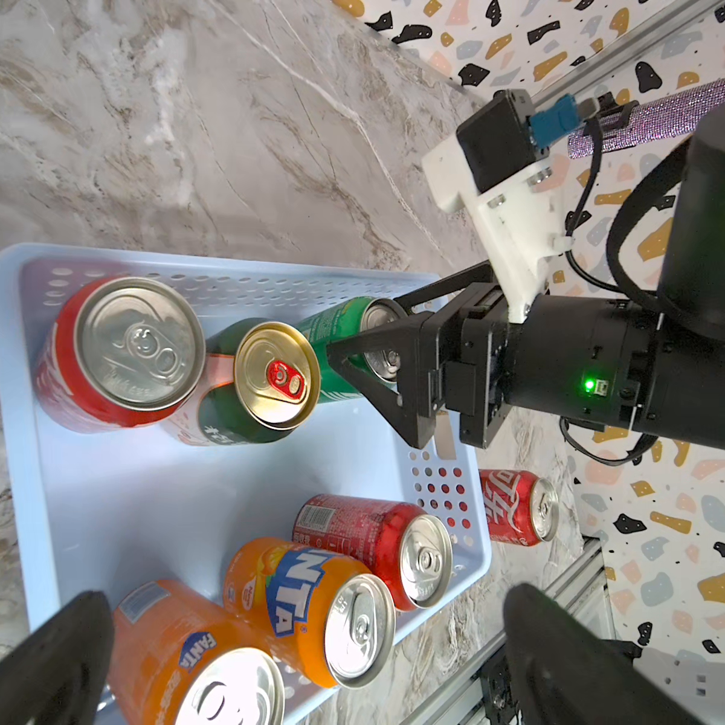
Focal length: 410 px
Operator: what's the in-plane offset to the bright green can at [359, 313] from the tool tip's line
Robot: right by 0.034 metres, up by 0.005 metres
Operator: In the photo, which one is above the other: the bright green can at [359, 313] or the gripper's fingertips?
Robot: the bright green can at [359, 313]
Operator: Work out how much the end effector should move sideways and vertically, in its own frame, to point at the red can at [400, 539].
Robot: right by 0.059 metres, down by 0.112 metres
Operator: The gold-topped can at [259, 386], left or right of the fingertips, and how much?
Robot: left by 0.024 metres
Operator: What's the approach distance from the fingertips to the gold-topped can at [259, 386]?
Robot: about 0.119 metres
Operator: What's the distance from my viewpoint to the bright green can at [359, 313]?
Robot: about 0.260 metres
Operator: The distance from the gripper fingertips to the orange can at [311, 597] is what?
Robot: about 0.140 metres
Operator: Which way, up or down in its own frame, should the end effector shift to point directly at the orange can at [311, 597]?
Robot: down
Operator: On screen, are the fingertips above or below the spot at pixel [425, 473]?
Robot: below
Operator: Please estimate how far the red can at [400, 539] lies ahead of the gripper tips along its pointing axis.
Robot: about 0.122 metres
